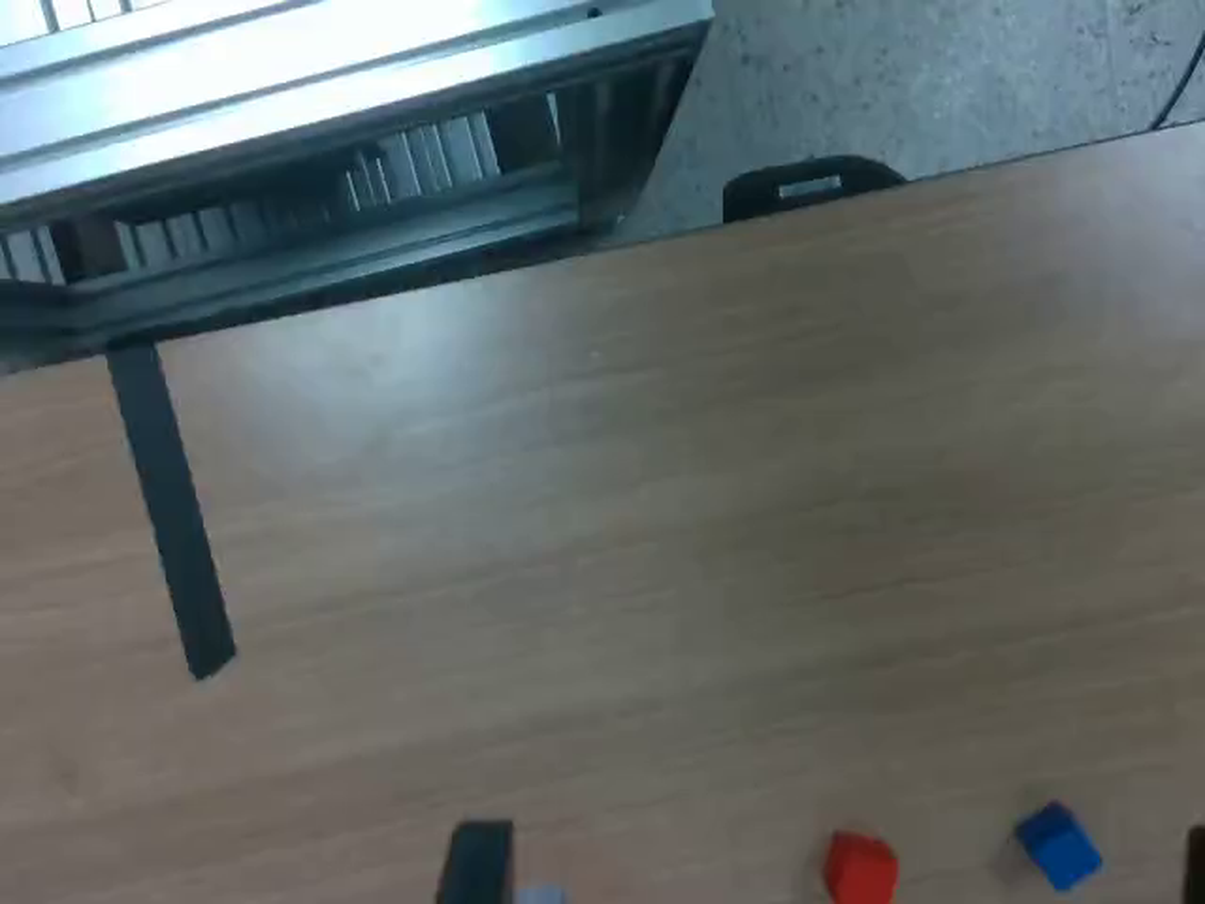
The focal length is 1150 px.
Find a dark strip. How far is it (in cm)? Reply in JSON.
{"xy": [170, 509], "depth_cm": 53.9}
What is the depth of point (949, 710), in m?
0.556
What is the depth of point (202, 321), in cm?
108.4
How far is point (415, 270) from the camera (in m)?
1.100
